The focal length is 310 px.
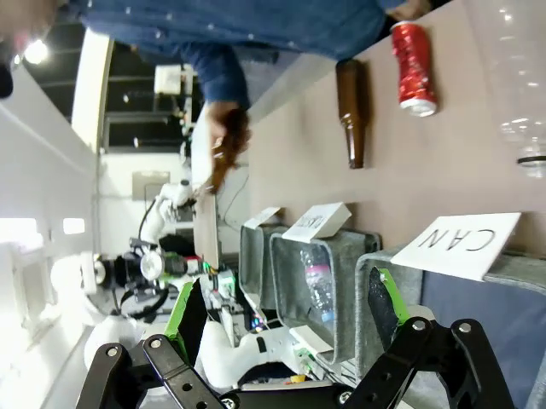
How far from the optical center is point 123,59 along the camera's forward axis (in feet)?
15.99

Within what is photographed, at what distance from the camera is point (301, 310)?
2.433 ft

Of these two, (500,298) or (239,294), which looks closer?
(500,298)

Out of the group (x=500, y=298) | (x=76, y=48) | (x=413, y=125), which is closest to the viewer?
(x=500, y=298)

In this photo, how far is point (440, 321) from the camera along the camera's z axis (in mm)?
370

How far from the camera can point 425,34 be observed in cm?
36.6

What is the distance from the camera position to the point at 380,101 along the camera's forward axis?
0.49m

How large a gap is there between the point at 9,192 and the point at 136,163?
11.364 feet

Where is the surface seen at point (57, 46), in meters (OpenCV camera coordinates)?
(-3.851, -2.881, 3.901)

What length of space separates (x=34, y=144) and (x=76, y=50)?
2665 mm

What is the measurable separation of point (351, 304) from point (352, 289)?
2.6cm

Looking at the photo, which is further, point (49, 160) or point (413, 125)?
point (49, 160)

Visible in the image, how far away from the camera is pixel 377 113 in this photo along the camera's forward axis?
1.638 ft

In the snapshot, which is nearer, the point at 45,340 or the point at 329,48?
the point at 329,48

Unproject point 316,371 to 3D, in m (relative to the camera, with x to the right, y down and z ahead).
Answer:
(0.132, 0.535, 0.926)

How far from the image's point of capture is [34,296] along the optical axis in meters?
2.31

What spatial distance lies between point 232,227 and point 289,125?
4.929 feet

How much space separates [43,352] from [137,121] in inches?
170.42

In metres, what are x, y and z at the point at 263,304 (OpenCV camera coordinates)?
(-0.036, 0.244, 0.777)

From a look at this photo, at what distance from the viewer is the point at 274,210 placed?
2.969 feet

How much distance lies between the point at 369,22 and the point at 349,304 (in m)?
0.49

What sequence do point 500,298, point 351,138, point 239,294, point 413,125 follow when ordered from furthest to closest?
point 239,294
point 351,138
point 413,125
point 500,298

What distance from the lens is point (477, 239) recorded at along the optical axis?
265 mm
